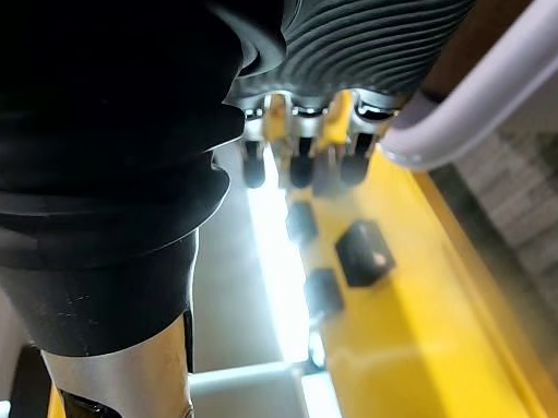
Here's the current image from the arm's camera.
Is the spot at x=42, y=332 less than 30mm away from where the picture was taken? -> No.
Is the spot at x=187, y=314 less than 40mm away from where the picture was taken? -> No.
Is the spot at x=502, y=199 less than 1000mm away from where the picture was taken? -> Yes.
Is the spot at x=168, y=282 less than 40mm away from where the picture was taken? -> No.
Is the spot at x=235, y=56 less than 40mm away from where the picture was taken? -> No.
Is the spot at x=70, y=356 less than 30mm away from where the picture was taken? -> No.
